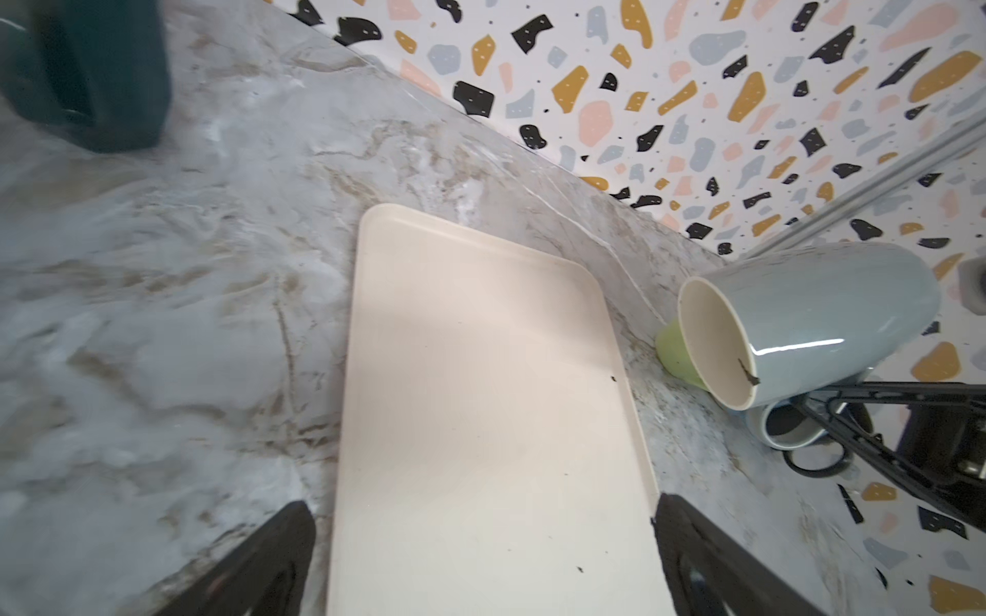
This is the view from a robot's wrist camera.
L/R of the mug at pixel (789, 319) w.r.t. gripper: Right
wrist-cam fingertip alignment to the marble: 186 mm left, 28 mm up
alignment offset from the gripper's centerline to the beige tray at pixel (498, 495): 8 mm right, 123 mm down
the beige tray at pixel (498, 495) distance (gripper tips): 160 mm
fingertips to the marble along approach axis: 139 mm
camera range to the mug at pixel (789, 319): 184 mm
